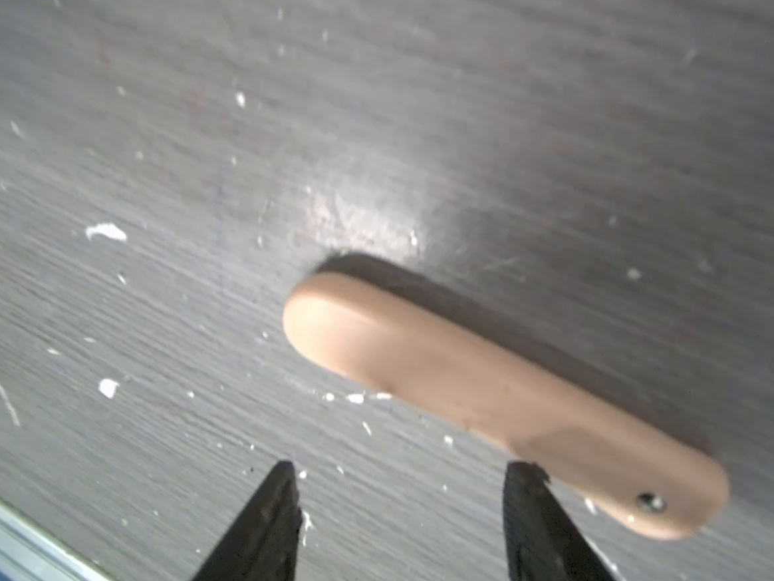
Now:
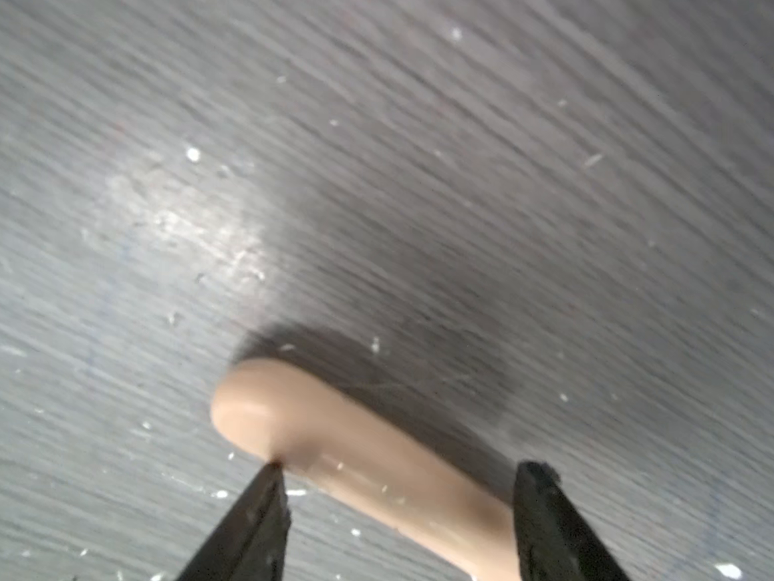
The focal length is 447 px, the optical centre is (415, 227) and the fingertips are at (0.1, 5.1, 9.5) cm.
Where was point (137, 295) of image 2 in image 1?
[234, 224]
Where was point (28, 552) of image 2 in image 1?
[221, 444]
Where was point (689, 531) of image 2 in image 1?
out of view
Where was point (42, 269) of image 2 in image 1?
[180, 215]
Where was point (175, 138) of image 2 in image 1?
[227, 90]
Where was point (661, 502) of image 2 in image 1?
out of view
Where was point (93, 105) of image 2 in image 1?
[178, 82]
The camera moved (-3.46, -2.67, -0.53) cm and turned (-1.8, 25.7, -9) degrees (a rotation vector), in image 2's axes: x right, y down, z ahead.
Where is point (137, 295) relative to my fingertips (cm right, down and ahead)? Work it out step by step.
In image 1: (234, 224)
Lens distortion: small
Corrected for the turn = (234, 224) rotated by (1.8, -25.7, 9) degrees = (-71, 147)
Shift in x = -71 − 137 = -208 px
Pixels from centre = -71 − 415 = -486 px
Depth = (focal length × move right − pixels from centre × move ahead) / shift = (447 × (-3.46) − (-486) × (-0.53)) / (-208) = (-1546.62 − 257.58) / (-208) = -1804.2 / (-208) = 8.7 cm
Right of the camera = (x − centre x) × depth / focal length = (137 − 415) × 8.7 / 447 = -5.4 cm
Down from the camera = (y − centre y) × depth / focal length = (295 − 227) × 8.7 / 447 = 1.3 cm
From the fingertips = (right, down, depth) − fingertips = (-5.4, 1.3, 8.7) − (0.1, 5.1, 9.5) = (-5.5, -3.8, -0.8) cm
Between the fingers? no
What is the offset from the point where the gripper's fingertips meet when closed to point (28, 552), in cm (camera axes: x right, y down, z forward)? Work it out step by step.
In image 1: (221, 444)
Lens distortion: small
Corrected for the turn = (221, 444) rotated by (1.8, -25.7, 9) degrees = (-146, 448)
Shift in x = -146 − 28 = -174 px
Pixels from centre = -146 − 415 = -561 px
Depth = (focal length × move right − pixels from centre × move ahead) / shift = (447 × (-3.46) − (-561) × (-0.53)) / (-174) = (-1546.62 − 297.33) / (-174) = -1843.95 / (-174) = 10.6 cm
Right of the camera ≈ -9.2 cm
Down from the camera ≈ 7.2 cm
From the fingertips = (right, down, depth) − fingertips = (-9.2, 7.2, 10.6) − (0.1, 5.1, 9.5) = (-9.3, 2.1, 1.1) cm
Between the fingers? no
